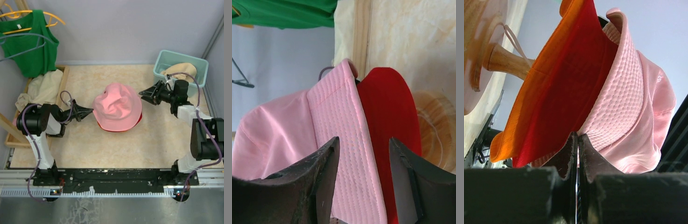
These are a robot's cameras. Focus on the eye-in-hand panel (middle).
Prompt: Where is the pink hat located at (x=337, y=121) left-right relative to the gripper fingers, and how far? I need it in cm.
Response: 2.9 left

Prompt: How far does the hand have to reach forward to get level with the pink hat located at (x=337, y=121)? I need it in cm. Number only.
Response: 3.4

